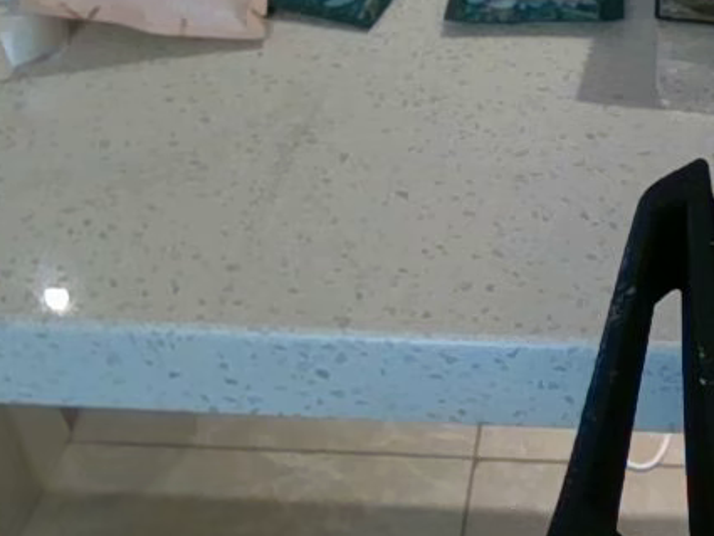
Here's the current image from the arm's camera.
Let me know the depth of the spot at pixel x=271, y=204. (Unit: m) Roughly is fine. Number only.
0.39
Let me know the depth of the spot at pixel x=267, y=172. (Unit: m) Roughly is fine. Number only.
0.41
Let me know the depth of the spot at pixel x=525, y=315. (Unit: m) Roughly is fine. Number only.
0.34
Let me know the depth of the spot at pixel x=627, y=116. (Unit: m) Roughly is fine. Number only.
0.41
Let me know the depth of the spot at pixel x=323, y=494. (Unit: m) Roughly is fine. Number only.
1.45
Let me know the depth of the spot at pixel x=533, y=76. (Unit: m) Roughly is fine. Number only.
0.43
